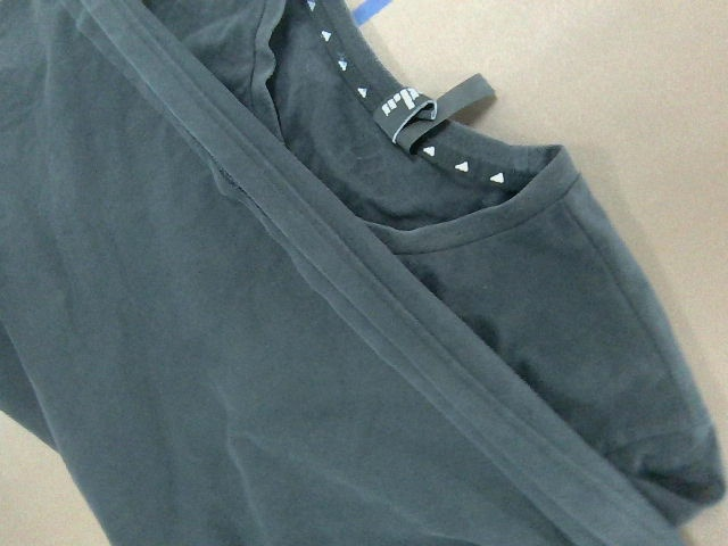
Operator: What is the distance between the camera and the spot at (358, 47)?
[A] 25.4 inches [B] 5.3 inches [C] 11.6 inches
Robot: C
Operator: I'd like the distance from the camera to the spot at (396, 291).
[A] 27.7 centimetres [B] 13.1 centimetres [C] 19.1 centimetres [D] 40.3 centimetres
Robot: A
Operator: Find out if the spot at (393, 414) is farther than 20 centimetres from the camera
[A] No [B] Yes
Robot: B
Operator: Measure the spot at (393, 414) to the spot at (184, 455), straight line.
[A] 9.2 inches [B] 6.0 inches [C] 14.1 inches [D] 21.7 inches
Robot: B
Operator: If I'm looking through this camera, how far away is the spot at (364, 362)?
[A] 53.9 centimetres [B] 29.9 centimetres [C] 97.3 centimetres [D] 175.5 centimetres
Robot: B
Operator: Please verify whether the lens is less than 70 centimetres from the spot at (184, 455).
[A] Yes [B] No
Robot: A
